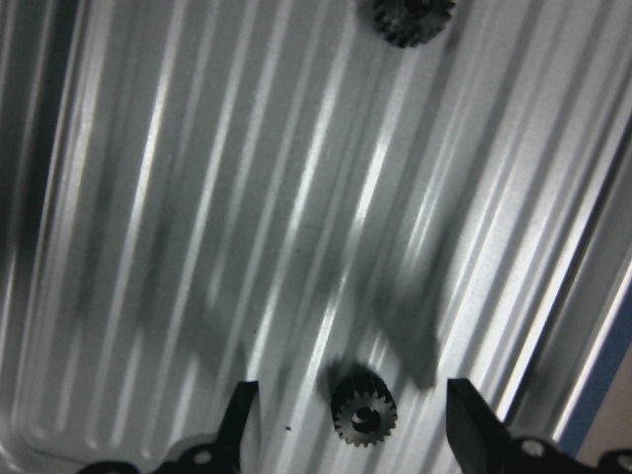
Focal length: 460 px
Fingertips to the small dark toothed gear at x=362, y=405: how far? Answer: 0.009m
